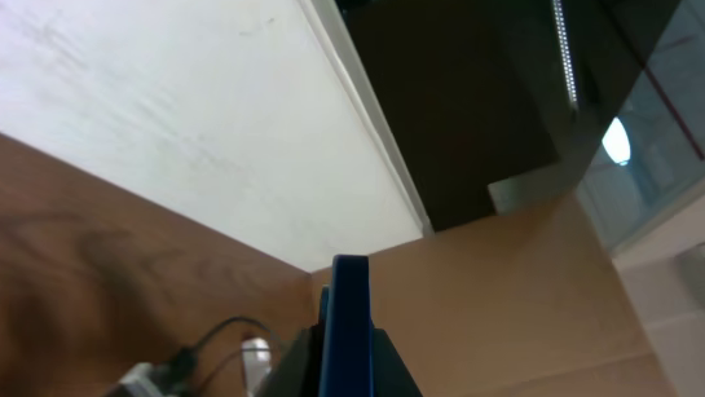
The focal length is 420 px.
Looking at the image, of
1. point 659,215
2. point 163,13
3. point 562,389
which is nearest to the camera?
point 163,13

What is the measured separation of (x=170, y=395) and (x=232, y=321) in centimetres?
49.1

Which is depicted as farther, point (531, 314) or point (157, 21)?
point (531, 314)

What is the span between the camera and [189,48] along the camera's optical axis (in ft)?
1.34

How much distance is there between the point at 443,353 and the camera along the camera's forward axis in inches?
41.07

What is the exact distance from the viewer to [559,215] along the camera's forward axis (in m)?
1.06

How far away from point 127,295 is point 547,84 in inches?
28.52

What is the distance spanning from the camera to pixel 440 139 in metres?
0.79

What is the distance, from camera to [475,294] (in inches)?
41.89

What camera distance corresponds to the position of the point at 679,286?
9.480 feet

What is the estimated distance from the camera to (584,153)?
98.5cm

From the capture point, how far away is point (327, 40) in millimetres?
440

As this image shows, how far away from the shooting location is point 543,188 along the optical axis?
111.0 centimetres

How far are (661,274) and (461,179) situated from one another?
2842mm

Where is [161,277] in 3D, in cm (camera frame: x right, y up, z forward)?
(-29.1, -12.0, 63.0)

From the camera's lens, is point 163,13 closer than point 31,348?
Yes

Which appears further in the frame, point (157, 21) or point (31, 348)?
point (31, 348)

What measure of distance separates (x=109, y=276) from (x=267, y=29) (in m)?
0.37

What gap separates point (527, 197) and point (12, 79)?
1.06 metres

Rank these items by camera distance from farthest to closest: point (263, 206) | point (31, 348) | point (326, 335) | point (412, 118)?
1. point (263, 206)
2. point (412, 118)
3. point (31, 348)
4. point (326, 335)

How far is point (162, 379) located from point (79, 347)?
230mm

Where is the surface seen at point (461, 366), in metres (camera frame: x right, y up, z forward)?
(0.263, -0.409, 1.019)

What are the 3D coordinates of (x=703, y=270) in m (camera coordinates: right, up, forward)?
(2.330, -0.482, 2.800)
